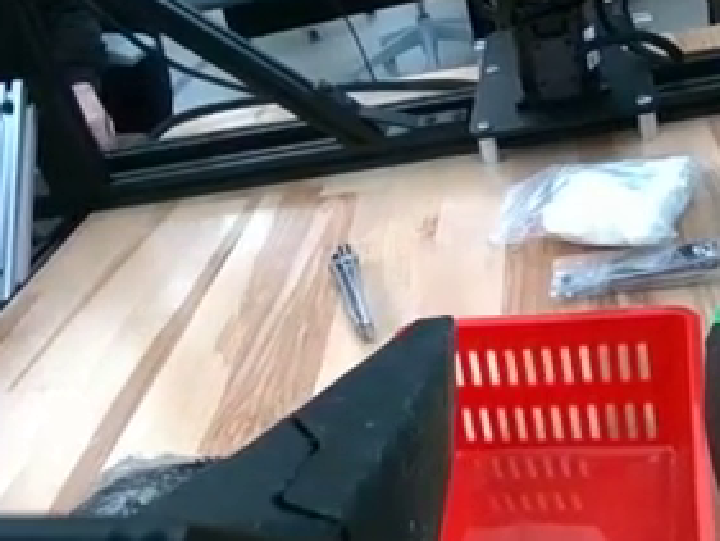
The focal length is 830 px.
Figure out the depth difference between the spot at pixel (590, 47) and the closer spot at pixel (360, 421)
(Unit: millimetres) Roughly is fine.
From the camera, the spot at pixel (590, 47) is more distant than the spot at pixel (360, 421) by 456 mm.

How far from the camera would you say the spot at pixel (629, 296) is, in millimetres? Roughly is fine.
Relative to the camera, the spot at pixel (629, 296) sits at a depth of 392 mm.

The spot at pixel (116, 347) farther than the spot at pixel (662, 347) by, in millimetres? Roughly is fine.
The additional distance from the camera to the spot at pixel (116, 347), beyond the spot at pixel (662, 347), is 197 mm.

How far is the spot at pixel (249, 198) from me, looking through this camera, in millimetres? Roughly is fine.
The spot at pixel (249, 198) lies at roughly 608 mm from the camera.

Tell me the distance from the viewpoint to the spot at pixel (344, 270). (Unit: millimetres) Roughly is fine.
The distance from the camera to the spot at pixel (344, 270) is 470 mm.

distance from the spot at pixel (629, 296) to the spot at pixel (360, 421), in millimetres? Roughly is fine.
In the real scene, the spot at pixel (629, 296) and the spot at pixel (360, 421) are separated by 341 mm, point to point.

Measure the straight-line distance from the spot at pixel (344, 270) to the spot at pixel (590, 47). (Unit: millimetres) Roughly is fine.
The distance of the spot at pixel (344, 270) from the spot at pixel (590, 47) is about 228 mm.

